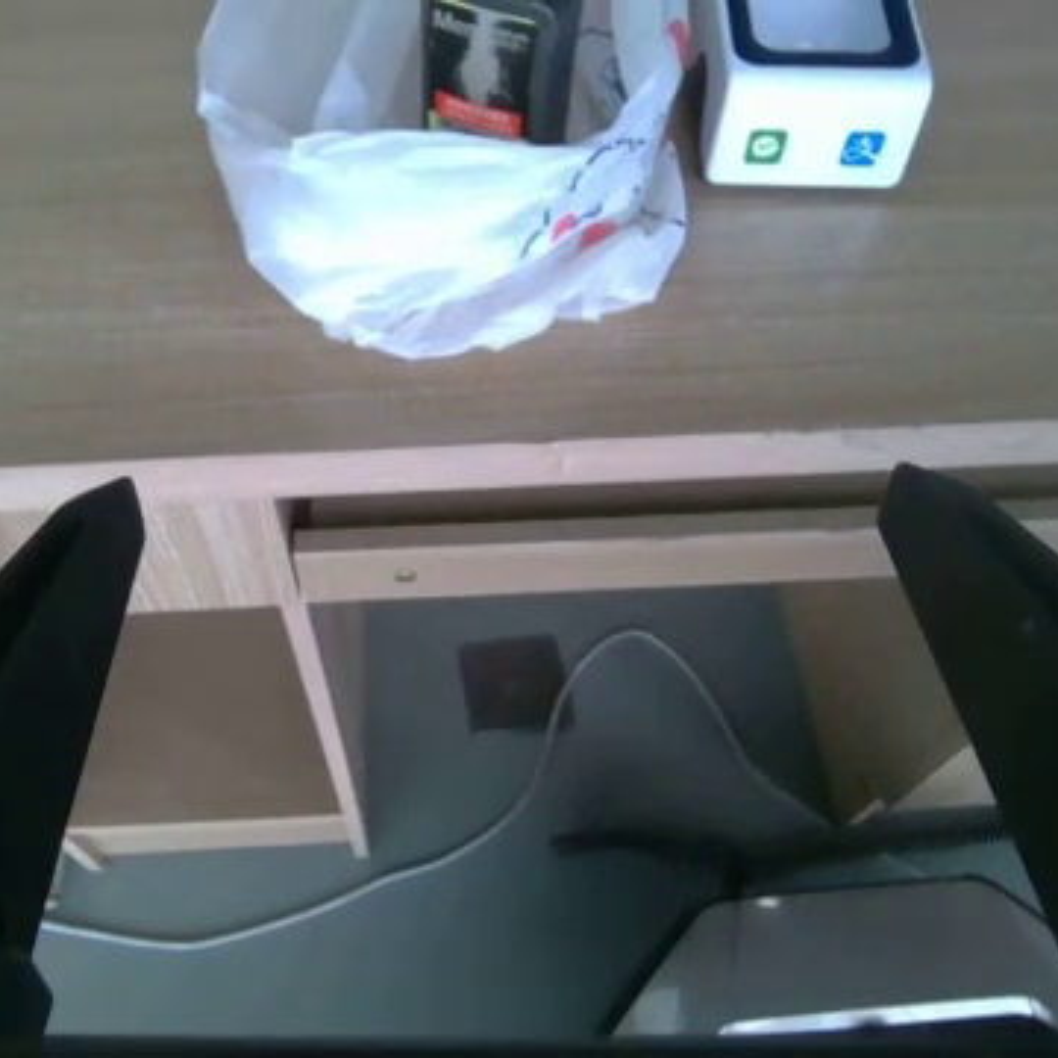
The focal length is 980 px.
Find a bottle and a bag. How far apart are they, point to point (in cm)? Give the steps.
Bottle: pixel (498, 42), depth ≈ 40.4 cm
Bag: pixel (433, 236), depth ≈ 37.0 cm
Gap across the image ≈ 9.7 cm
Depth gap = 40.4 − 37.0 = 3.4 cm
Straight-line distance = √(gap across the image² + depth gap²) = √(9.7² + 3.4²) = 10.3 cm
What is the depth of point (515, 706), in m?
1.083
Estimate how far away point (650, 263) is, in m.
0.413
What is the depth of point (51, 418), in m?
0.398
